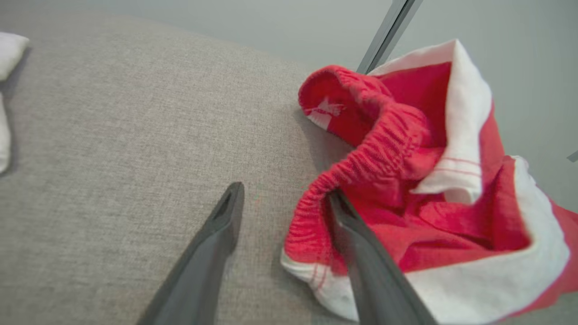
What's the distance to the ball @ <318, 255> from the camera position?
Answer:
Not found.
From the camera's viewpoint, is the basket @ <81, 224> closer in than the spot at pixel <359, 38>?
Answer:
Not in frame.
